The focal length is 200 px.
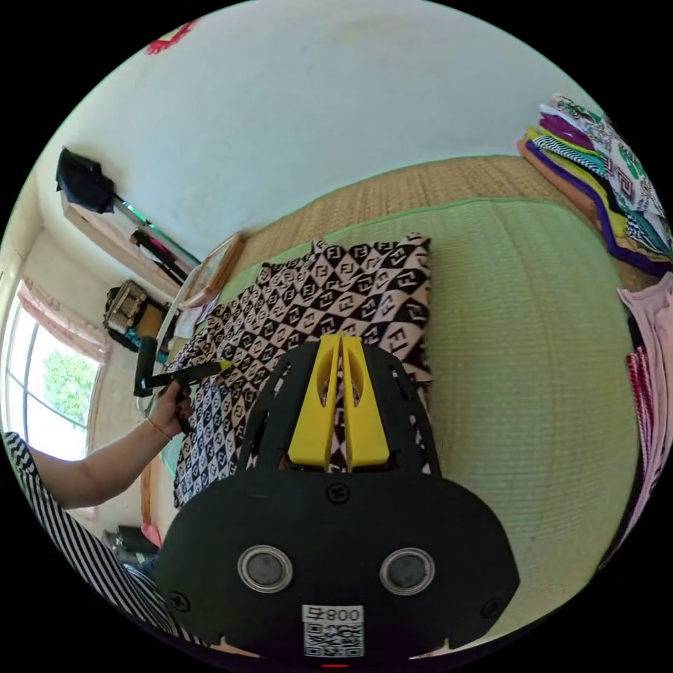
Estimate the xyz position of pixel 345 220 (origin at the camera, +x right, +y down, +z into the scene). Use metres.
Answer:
(0.015, -0.266, 0.383)

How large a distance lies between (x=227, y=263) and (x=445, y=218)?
676mm

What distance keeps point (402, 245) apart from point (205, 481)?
513 millimetres

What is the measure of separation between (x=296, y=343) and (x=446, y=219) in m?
0.30

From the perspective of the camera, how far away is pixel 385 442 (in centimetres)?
6.4

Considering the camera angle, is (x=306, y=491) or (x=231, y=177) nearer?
(x=306, y=491)

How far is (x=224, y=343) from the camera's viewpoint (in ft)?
1.33

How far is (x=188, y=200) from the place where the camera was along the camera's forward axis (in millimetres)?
520

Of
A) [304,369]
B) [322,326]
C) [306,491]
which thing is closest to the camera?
[306,491]

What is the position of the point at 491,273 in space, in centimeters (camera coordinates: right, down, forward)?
(18.3, -8.2, 18.5)

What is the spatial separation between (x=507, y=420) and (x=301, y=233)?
54.3 cm

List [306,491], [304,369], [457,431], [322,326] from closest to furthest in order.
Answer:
[306,491] < [304,369] < [457,431] < [322,326]

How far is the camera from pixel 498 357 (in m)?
0.15

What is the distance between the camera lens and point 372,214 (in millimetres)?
347

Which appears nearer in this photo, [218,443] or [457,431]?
[457,431]

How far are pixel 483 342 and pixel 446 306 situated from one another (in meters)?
0.06

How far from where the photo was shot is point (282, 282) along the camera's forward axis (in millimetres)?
377

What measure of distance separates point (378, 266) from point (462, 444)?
23.2 cm

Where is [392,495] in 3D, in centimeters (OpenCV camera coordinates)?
(1.5, 4.2, 4.3)

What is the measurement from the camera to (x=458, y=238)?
22.8 cm

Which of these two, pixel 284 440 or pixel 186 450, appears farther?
pixel 186 450

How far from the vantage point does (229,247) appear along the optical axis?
2.038 ft

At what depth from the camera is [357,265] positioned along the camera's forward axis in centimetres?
29.7
